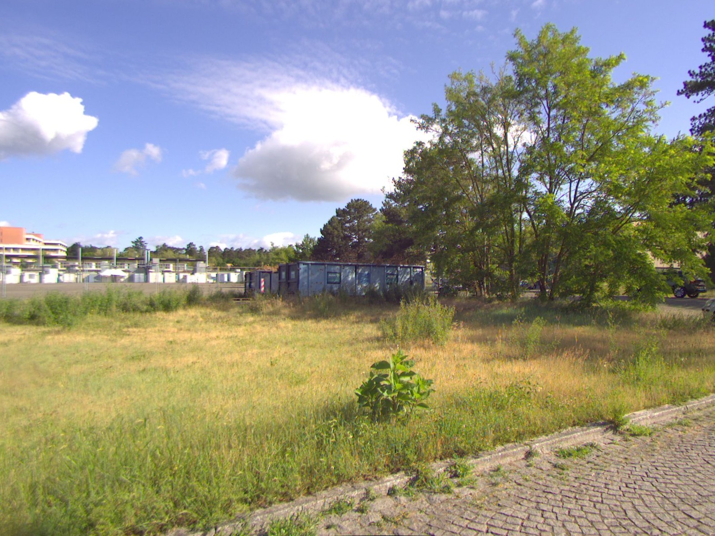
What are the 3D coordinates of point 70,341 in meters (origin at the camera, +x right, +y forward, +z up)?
(-5.86, 9.41, -1.44)

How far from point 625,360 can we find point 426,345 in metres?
3.54

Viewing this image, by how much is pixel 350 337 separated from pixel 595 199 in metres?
9.39

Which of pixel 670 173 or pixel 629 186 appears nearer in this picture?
pixel 670 173

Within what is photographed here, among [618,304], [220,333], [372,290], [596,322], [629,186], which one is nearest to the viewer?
[220,333]

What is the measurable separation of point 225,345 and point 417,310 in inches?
162

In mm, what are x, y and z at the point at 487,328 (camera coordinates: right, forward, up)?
(3241, 10718, -1443)

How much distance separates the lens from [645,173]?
1135 cm

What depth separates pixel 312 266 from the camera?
1873 cm

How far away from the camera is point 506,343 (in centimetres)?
900

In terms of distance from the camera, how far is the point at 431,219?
17.8 meters

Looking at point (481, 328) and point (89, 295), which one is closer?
point (481, 328)

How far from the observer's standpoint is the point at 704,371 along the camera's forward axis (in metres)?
6.14

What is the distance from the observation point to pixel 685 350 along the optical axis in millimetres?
7584

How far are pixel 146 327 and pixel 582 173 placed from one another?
13.7 meters

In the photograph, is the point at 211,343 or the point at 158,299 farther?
the point at 158,299

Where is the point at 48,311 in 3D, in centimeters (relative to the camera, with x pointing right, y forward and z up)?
(-806, 1206, -110)

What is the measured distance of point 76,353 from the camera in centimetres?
776

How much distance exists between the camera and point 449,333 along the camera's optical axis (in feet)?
32.4

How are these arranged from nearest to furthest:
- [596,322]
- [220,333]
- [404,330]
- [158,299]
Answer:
[404,330]
[220,333]
[596,322]
[158,299]

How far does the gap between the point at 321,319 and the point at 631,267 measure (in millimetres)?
9016

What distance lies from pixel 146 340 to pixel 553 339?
884 cm

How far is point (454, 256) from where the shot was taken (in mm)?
19321
